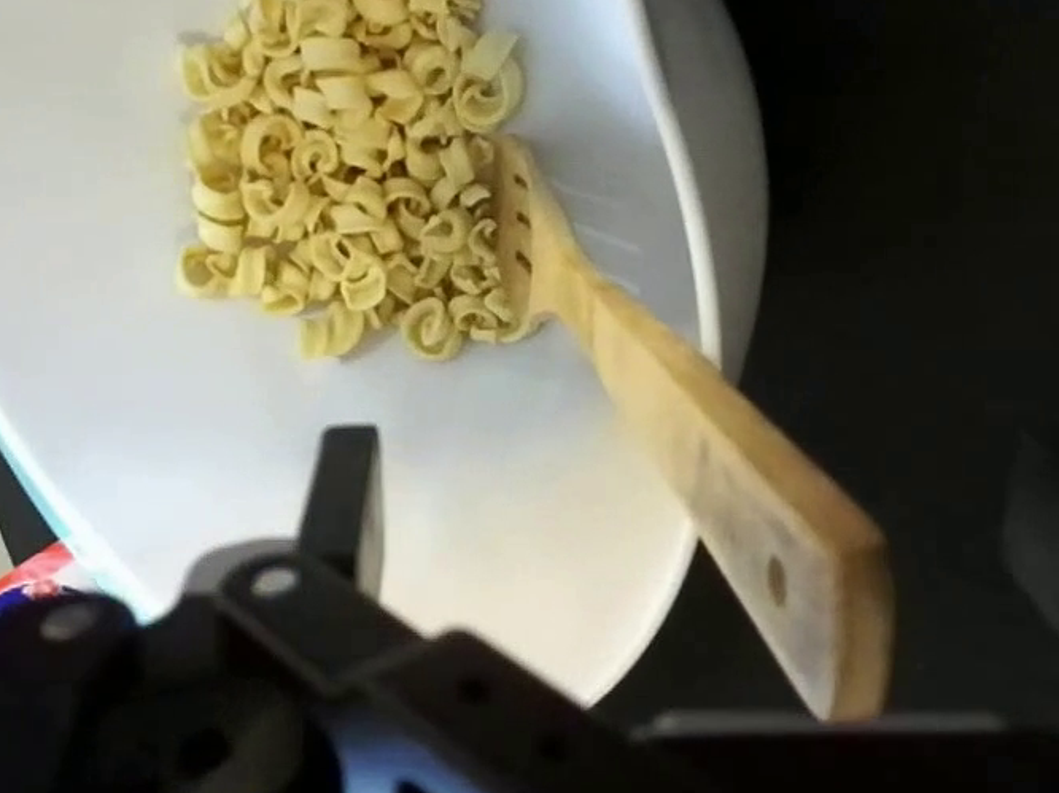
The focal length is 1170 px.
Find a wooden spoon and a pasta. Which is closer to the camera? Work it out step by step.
Wooden spoon: at (800, 550), depth ≈ 14.6 cm
Pasta: at (355, 89), depth ≈ 39.7 cm
Depths: 14.6 < 39.7
Closer: wooden spoon
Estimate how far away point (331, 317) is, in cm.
43.6
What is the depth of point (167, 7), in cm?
39.7
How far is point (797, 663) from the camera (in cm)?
15.2
